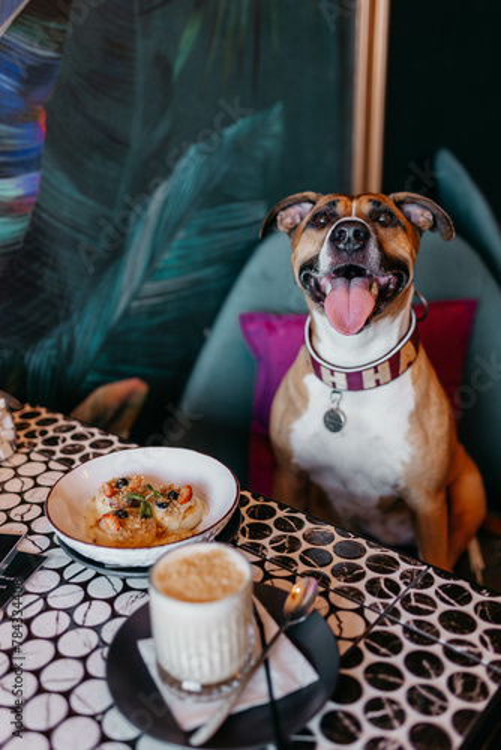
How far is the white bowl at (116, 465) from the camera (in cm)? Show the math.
Edge pixels: (60, 540), (227, 467)
Real span parallel to the image plane ≈ 29.1 cm
Span in the image = √((227 - 60)² + (540 - 467)²) = 182 px
Focal length ≈ 650 px
Depth = focal length · real span / span in the image = 650 · 29.1 / 182 = 103.9 cm
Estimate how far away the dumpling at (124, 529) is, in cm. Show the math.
Edge pixels: (92, 529), (156, 529)
Real span parallel to the image plane ≈ 9.1 cm
Span in the image = 156 - 92 = 64 px
Depth = focal length · real span / span in the image = 650 · 9.1 / 64 = 92.4 cm
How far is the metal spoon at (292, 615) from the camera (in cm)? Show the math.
Edge pixels: (314, 578), (202, 745)
Real span parallel to the image plane ≈ 24.8 cm
Span in the image = √((314 - 202)² + (745 - 578)²) = 201 px
Depth = focal length · real span / span in the image = 650 · 24.8 / 201 = 80.2 cm
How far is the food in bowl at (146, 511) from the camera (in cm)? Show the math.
Edge pixels: (86, 510), (206, 510)
Real span parallel to the image plane ≈ 17.8 cm
Span in the image = 206 - 86 = 120 px
Depth = focal length · real span / span in the image = 650 · 17.8 / 120 = 96.4 cm
